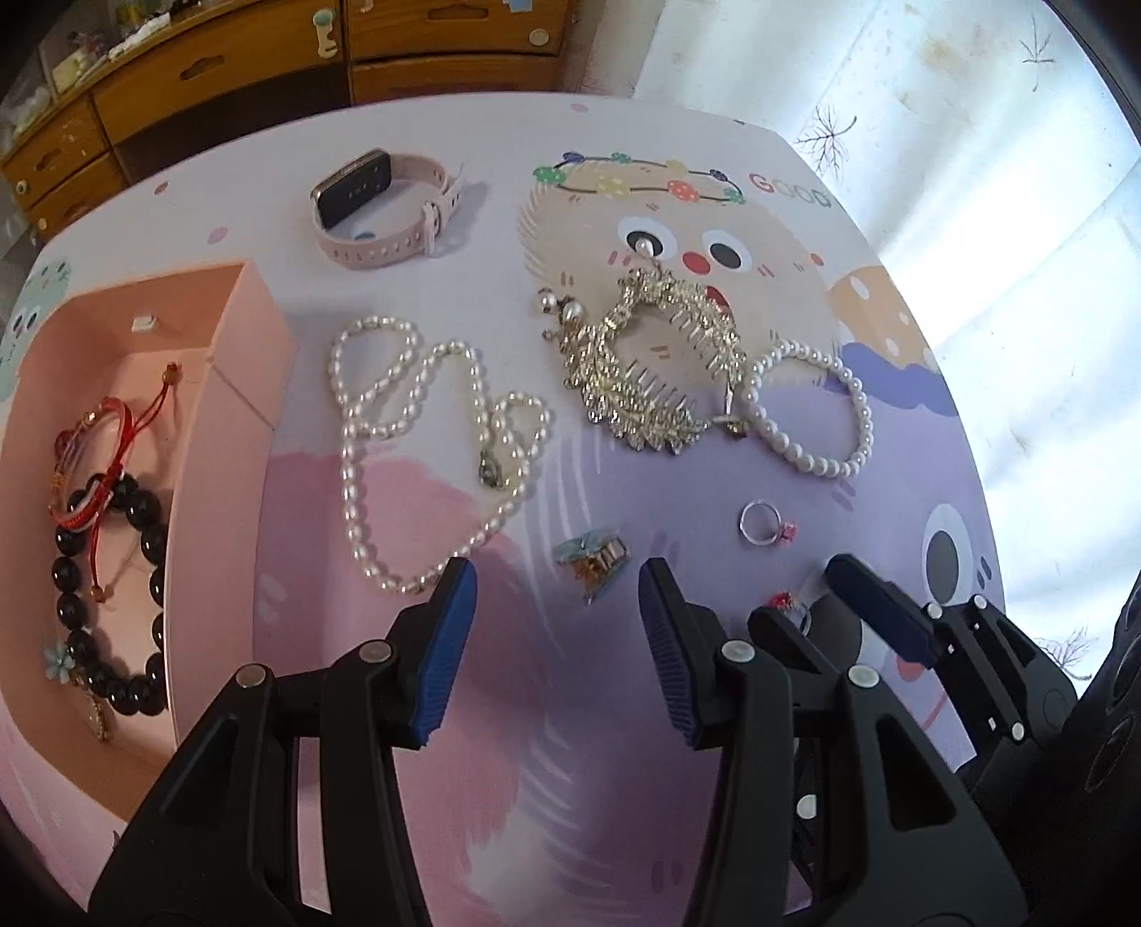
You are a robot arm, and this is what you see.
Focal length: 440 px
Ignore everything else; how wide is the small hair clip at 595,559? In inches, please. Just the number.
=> 0.7
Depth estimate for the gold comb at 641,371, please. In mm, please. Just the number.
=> 164
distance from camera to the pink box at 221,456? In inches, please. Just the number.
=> 3.8
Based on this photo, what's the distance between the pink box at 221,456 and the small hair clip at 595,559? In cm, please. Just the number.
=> 11.4
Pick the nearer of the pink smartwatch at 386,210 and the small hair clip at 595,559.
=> small hair clip
